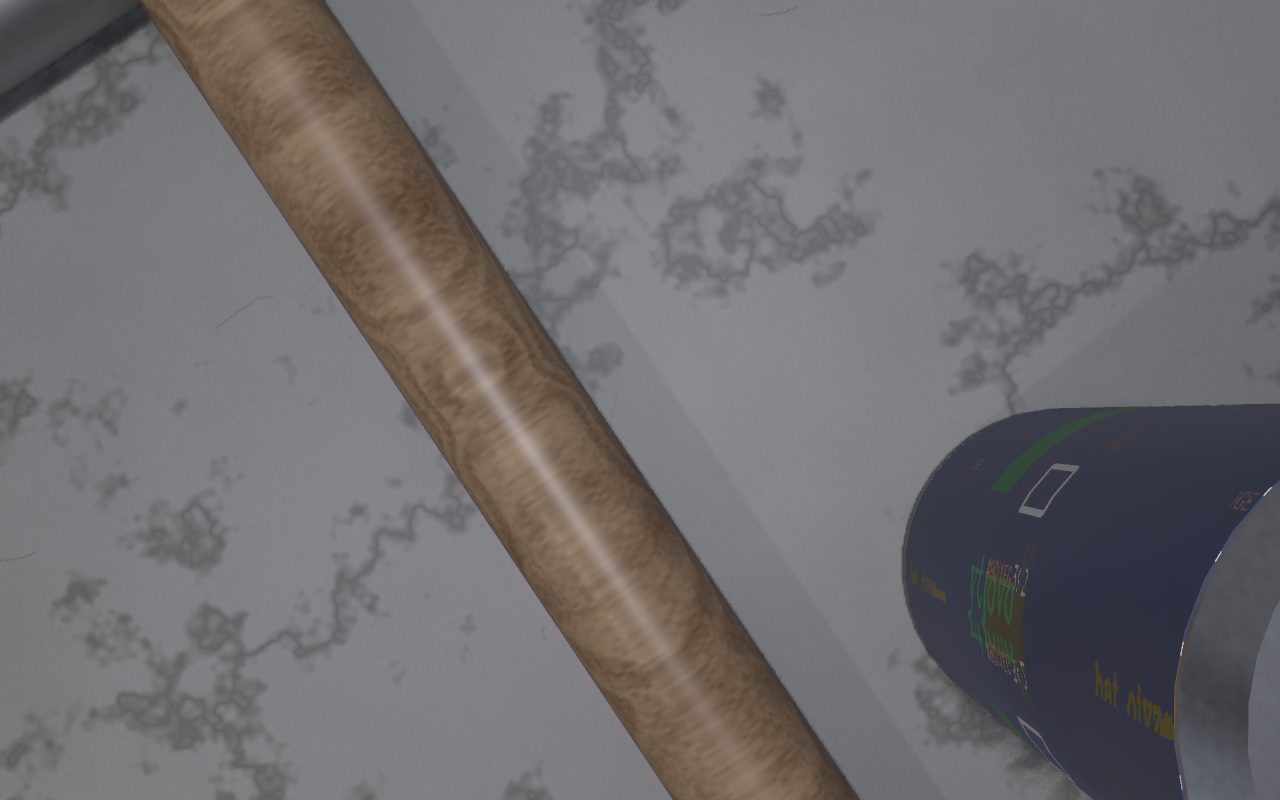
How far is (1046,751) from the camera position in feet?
0.586

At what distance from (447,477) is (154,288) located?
0.060 meters

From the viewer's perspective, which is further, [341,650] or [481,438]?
[341,650]

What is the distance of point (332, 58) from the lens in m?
0.231

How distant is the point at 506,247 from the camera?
0.252 meters

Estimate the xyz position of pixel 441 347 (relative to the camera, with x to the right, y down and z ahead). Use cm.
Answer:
(-3.0, -0.8, 22.7)

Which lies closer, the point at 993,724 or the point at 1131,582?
the point at 1131,582

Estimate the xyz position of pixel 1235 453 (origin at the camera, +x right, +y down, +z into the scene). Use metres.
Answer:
(0.055, 0.005, 0.138)

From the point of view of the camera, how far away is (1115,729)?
0.455ft

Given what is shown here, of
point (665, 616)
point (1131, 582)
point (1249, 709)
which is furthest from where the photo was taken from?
point (665, 616)

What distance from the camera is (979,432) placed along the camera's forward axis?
248 mm

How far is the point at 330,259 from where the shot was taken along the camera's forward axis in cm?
23.1

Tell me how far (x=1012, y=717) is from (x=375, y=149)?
125 millimetres

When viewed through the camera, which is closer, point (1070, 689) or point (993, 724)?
point (1070, 689)

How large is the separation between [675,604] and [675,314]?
52 millimetres

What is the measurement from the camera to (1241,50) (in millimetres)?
253

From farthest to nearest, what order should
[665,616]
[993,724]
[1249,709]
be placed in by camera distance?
[993,724]
[665,616]
[1249,709]

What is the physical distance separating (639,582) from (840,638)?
0.044 m

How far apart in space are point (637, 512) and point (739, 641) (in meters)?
0.026

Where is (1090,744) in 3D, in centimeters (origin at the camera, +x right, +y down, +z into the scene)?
(4.6, 3.5, 14.9)

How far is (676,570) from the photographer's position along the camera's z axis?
230 millimetres

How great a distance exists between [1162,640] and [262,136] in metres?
0.158

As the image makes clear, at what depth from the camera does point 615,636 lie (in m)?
0.227
